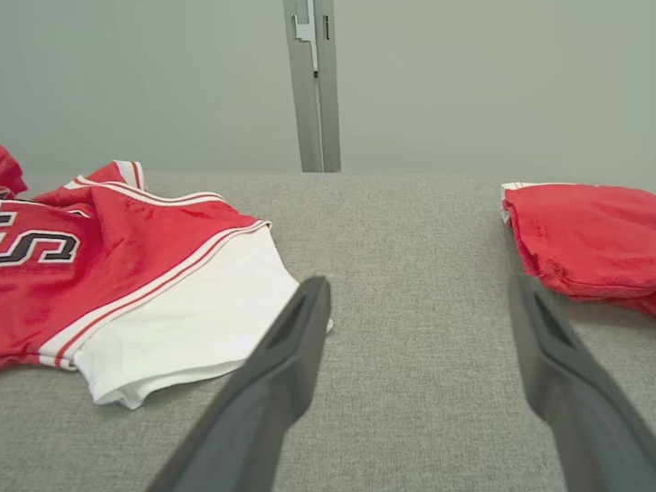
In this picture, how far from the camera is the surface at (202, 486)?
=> approx. 65mm
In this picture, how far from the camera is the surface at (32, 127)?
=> approx. 874mm
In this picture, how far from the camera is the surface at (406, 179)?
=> approx. 492mm
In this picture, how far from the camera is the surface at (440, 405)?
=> approx. 228mm
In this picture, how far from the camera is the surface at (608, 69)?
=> approx. 694mm
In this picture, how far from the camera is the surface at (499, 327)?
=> approx. 269mm
